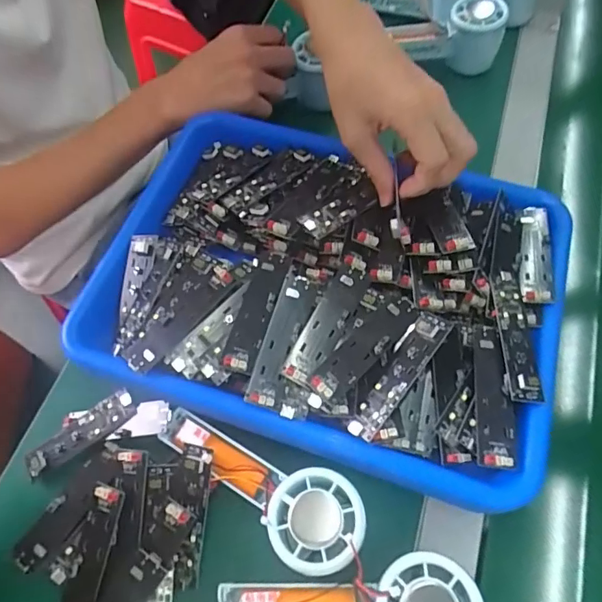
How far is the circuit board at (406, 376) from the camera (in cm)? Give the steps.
Opposite edges: (439, 316), (356, 436)
Physical size ≈ 9.4 cm
Apparent size = √((439 - 356)² + (436 - 316)²) = 146 px
Focal length ≈ 480 px
Distance from the camera = focal length · physical size / apparent size = 480 · 9.4 / 146 = 30.9 cm
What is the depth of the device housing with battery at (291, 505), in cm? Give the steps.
Opposite edges: (178, 408), (340, 571)
Physical size ≈ 14.9 cm
Apparent size = √((340 - 178)² + (571 - 408)²) = 230 px
Distance from the camera = focal length · physical size / apparent size = 480 · 14.9 / 230 = 31.1 cm
